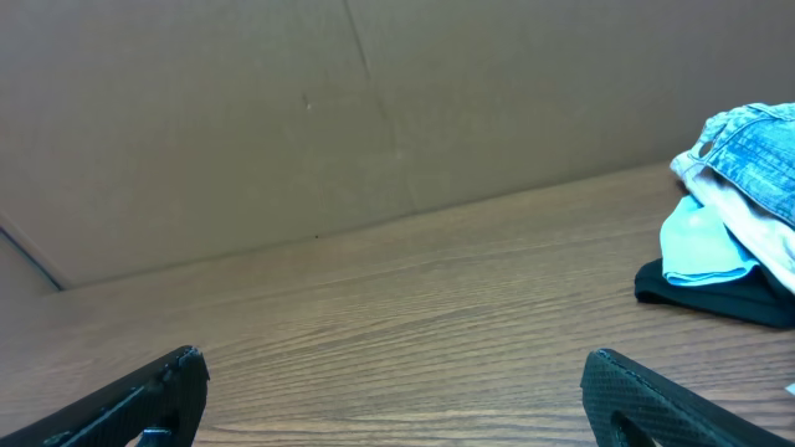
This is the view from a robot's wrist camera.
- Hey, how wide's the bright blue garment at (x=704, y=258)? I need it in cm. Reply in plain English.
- A gripper closing on the bright blue garment at (x=704, y=258) needs an opening of about 6.7 cm.
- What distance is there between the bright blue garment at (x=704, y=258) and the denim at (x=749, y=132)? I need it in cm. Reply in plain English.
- The Euclidean distance from the bright blue garment at (x=704, y=258) to the denim at (x=749, y=132) measures 13.1 cm.
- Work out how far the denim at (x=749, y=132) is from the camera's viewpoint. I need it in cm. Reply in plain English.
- Measured from the camera, the denim at (x=749, y=132) is 35.2 cm away.
